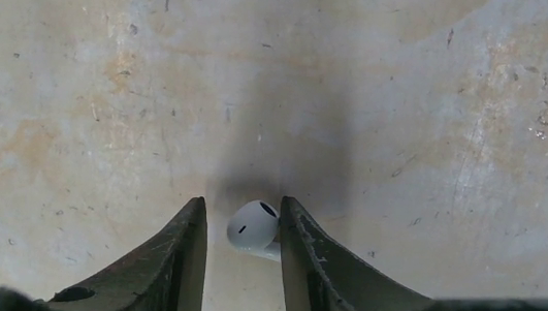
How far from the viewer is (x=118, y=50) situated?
14.9cm

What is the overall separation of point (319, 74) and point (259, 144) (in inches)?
1.18

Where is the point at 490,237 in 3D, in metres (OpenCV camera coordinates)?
(0.068, 0.025, 0.143)

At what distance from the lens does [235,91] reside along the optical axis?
0.476 ft

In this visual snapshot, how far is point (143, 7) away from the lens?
0.143 metres

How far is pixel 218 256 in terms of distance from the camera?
0.163 metres

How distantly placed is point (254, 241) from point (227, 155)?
3.0 centimetres

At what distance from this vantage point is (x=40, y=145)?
0.538 feet

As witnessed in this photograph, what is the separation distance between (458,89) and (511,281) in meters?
0.064

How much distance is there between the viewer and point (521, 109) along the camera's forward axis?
13.1 centimetres

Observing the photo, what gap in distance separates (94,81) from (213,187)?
0.183 feet

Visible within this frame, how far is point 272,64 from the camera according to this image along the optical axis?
14.1 centimetres

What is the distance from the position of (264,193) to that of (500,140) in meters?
0.075

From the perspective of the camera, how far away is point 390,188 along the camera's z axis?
0.144m

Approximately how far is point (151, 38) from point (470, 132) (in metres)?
0.105

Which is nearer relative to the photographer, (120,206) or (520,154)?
(520,154)

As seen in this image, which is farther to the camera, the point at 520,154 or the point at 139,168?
the point at 139,168

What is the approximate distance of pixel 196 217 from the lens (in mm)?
122

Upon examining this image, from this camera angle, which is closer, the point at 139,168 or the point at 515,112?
the point at 515,112

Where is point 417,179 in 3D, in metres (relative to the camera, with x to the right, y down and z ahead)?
(0.045, 0.007, 0.142)

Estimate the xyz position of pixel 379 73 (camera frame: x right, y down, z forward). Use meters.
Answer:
(0.032, -0.025, 0.136)
